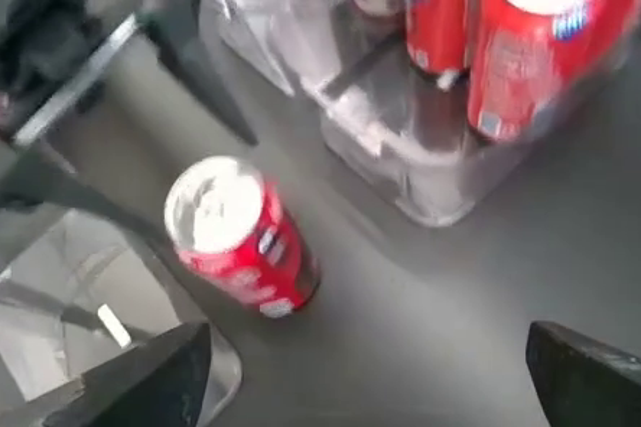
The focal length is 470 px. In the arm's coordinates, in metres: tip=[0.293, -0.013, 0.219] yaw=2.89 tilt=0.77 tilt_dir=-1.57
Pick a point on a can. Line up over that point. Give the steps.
Can: pixel (240, 237)
Where the gripper would land: (421, 413)
Gap right in the picture: about -0.078 m
Gap up in the picture: about 0.077 m
Picture right, in the arm's axes = (cos(yaw), sin(yaw)) = (cos(2.89), sin(2.89)) = (-0.969, 0.249)
Picture up, in the arm's axes = (-sin(yaw), cos(yaw)) = (-0.249, -0.969)
Move = gap right * picture right + gap up * picture up = -0.078 * (-0.969, 0.249) + 0.077 * (-0.249, -0.969) = (0.056, -0.094) m
Goal = tip + move = (0.293, -0.013) + (0.056, -0.094) = (0.349, -0.107) m
Length of the move = sqrt(0.056^2 + (-0.094)^2) = 0.109 m
Already lined up (within 0.02 m)? 0.109 >= 0.02, so no
